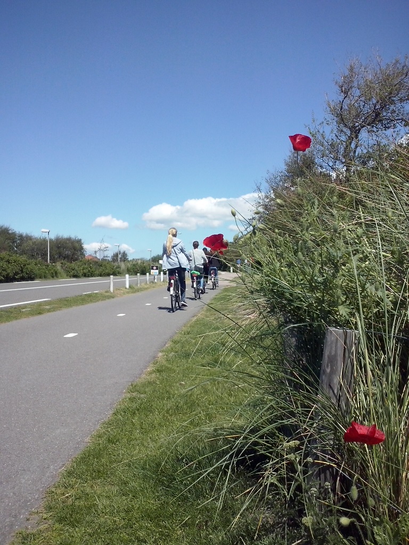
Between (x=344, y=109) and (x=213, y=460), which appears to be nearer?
(x=213, y=460)

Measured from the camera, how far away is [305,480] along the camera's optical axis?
7.71 ft

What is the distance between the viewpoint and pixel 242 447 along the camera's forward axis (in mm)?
3008

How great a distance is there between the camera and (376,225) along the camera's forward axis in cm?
242

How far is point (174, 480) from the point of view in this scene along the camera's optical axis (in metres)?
3.06

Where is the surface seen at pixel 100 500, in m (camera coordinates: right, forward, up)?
(-0.60, 2.93, -1.31)

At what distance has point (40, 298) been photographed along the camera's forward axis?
18.5 meters

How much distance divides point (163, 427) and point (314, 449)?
204cm

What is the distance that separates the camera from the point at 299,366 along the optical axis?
8.56 feet

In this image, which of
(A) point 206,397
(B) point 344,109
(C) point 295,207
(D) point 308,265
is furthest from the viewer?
(B) point 344,109

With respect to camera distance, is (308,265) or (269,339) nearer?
(308,265)

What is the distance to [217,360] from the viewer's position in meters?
6.05

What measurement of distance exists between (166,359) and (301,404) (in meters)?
4.67

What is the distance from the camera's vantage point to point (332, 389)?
7.26 ft

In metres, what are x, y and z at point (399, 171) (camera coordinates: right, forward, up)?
(1.17, 3.05, 0.61)

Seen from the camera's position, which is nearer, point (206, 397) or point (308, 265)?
point (308, 265)

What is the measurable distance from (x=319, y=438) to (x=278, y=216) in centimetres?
132

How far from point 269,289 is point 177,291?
11.9 m

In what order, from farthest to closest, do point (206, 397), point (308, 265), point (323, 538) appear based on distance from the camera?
point (206, 397) → point (308, 265) → point (323, 538)

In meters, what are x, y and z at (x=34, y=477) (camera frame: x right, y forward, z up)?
(-1.11, 3.33, -1.35)

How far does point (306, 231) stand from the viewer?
8.57 ft

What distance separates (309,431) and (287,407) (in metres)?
0.24

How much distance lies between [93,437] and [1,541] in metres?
1.45
